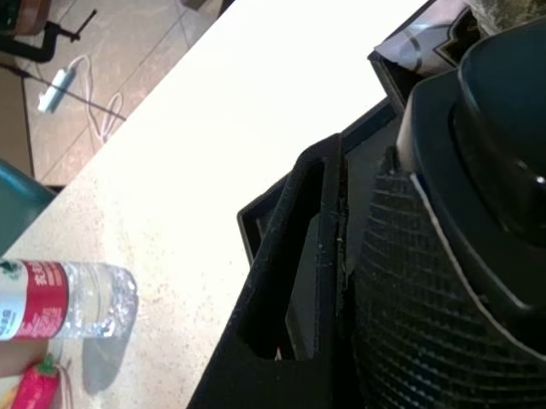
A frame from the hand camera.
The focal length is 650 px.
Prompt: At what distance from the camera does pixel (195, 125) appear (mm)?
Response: 565 millimetres

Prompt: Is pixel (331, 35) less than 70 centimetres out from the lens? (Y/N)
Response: Y

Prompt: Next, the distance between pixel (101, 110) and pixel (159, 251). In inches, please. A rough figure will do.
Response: 82 inches

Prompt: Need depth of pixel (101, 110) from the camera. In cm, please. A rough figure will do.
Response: 255 centimetres

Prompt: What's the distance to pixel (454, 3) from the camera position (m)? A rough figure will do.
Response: 0.27 metres

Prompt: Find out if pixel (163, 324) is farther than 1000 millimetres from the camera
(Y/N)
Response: N

